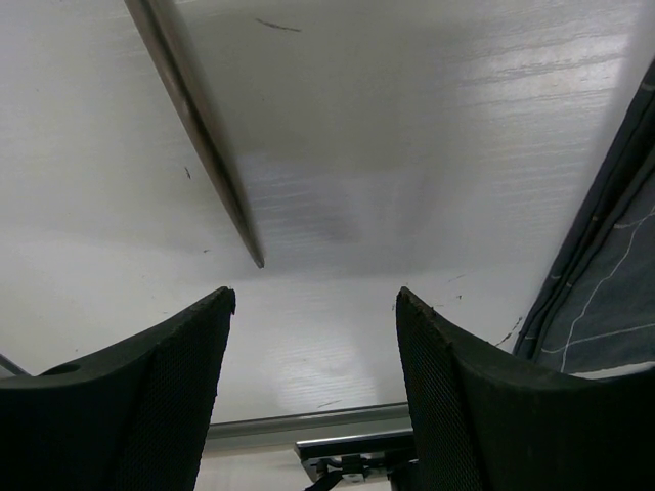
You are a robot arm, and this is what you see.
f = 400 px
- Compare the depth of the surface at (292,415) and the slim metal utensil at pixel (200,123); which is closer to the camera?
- The slim metal utensil at pixel (200,123) is the nearer one.
